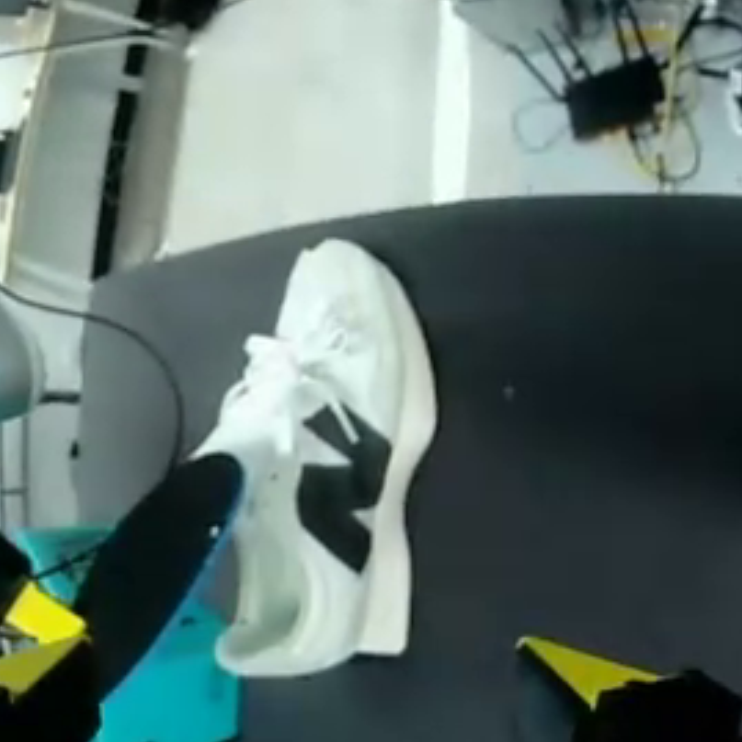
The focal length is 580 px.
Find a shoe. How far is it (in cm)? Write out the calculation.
Pixel: (332, 415)
Edge pixels: (317, 246), (317, 671)
Apparent span = 671 - 246 = 425 px
Real span ≈ 27.6 cm
Depth = focal length · real span / apparent span = 580 · 27.6 / 425 = 37.7 cm
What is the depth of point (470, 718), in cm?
33.6
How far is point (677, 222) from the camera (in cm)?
23.1
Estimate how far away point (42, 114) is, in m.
2.77
